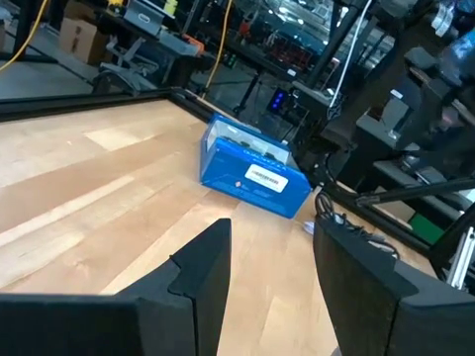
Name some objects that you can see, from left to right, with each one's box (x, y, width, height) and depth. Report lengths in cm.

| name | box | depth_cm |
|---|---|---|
| cardboard box | [59, 1, 50, 64] | 303.0 |
| blue box | [200, 114, 111, 105] | 48.9 |
| cardboard box | [375, 187, 41, 35] | 98.2 |

